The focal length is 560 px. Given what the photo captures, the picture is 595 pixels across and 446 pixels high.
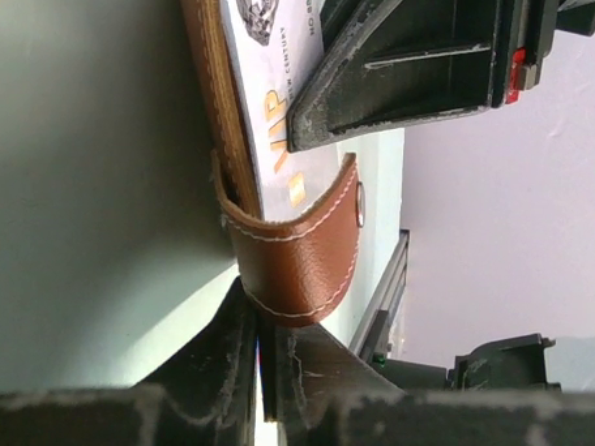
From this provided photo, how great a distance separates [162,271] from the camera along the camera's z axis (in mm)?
146

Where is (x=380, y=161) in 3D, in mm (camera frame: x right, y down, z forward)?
(69, -52, 478)

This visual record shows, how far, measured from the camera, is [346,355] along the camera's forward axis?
0.093 m

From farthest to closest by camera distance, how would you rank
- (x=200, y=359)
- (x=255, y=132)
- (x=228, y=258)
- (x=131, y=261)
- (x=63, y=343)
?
(x=228, y=258) > (x=255, y=132) > (x=131, y=261) > (x=63, y=343) > (x=200, y=359)

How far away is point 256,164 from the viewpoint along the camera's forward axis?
0.164 metres

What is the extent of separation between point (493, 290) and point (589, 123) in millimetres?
229

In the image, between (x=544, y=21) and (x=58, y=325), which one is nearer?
(x=58, y=325)

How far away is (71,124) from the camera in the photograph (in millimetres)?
107

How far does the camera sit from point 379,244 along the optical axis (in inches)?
20.47

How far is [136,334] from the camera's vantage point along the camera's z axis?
0.446 ft

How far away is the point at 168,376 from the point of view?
82 mm

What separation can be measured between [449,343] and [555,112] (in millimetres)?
323

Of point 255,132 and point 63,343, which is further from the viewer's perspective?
point 255,132

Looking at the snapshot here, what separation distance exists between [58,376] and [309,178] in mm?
113

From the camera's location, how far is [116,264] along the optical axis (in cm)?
12.5

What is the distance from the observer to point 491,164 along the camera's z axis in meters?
0.684

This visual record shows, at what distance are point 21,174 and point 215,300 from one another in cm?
9.4

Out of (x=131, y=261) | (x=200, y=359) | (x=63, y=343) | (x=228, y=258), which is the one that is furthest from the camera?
(x=228, y=258)

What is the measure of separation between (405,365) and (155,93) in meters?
0.375

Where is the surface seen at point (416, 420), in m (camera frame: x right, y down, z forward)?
(0.007, 0.012, 0.033)

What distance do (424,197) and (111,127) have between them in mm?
634

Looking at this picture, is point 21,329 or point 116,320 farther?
point 116,320

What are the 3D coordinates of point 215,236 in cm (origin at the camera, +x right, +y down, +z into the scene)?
(-2.6, 0.4, 17.6)
